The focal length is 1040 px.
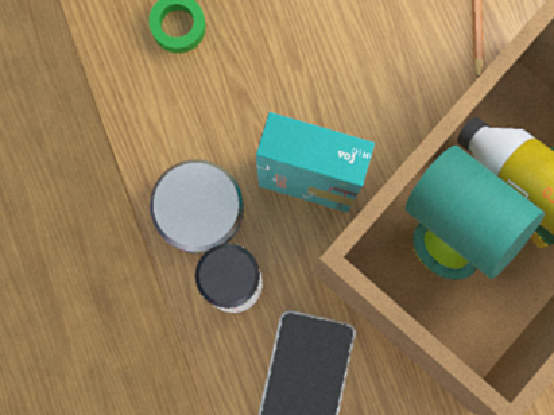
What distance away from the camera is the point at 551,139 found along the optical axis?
39.03 inches

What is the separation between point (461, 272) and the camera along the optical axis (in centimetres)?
89.3

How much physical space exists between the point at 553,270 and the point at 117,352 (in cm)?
99.7

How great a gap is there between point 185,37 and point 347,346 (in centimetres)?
32.8

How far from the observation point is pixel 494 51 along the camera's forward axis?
1005 mm

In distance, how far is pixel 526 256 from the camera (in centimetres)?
97.7

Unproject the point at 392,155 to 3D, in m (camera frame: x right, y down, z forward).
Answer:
(0.111, -0.050, 0.992)

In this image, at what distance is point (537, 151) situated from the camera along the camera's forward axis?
894 millimetres

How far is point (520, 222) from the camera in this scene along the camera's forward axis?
830 millimetres

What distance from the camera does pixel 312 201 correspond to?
98.0 cm

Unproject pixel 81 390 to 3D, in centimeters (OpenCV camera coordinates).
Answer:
(-33.4, 31.3, 178.6)

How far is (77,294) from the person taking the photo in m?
1.807

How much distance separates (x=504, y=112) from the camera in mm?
995

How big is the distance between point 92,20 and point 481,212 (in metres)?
0.423

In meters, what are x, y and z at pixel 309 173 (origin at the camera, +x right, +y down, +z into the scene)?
(0.026, -0.027, 0.828)
